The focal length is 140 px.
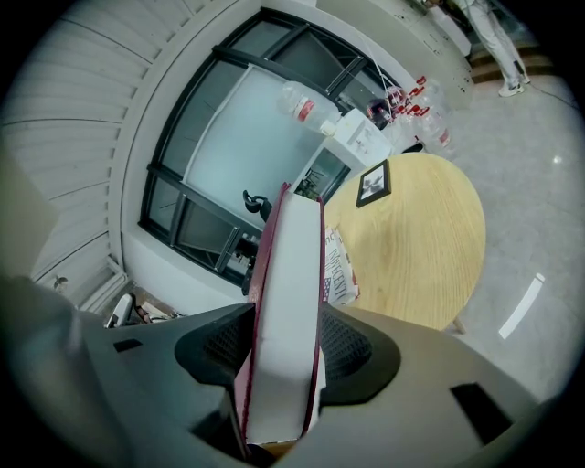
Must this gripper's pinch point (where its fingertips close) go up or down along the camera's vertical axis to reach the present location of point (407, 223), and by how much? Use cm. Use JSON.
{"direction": "up", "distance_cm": 7.8}

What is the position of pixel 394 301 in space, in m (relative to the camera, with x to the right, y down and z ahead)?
(0.170, 0.107, 0.183)

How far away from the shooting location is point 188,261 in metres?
1.719

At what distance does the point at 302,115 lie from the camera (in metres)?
0.792

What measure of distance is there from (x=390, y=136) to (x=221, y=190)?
6.338 feet

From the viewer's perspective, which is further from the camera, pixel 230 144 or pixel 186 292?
pixel 186 292

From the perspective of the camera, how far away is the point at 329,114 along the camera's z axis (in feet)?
2.438

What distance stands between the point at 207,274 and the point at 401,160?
7.350 ft

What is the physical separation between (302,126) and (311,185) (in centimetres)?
68.1

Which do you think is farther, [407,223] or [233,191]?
[233,191]

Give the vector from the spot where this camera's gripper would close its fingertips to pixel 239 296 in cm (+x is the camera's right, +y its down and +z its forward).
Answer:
(-72.7, 81.9, 172.7)

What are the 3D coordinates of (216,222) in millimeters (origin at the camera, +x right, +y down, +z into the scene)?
(-1006, -181, 1752)

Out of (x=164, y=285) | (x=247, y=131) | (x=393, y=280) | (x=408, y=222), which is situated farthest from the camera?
(x=164, y=285)

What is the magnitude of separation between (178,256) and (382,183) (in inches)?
91.74

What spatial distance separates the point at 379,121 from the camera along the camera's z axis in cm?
118.8

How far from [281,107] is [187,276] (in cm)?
213.0

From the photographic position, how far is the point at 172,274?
1568 millimetres

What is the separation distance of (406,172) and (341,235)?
252 mm

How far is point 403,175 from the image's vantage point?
28.2 cm

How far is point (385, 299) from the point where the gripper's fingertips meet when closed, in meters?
0.202

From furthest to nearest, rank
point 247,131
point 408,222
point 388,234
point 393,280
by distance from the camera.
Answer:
1. point 247,131
2. point 388,234
3. point 408,222
4. point 393,280

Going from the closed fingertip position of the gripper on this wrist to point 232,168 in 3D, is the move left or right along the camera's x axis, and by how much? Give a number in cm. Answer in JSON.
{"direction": "left", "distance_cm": 63.8}

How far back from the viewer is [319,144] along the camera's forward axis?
1.346m

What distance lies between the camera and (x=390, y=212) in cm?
27.7

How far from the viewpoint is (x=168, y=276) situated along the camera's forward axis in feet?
5.194

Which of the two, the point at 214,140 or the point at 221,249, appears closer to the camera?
the point at 214,140

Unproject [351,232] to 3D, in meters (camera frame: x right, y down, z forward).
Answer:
(0.173, -0.009, 0.375)
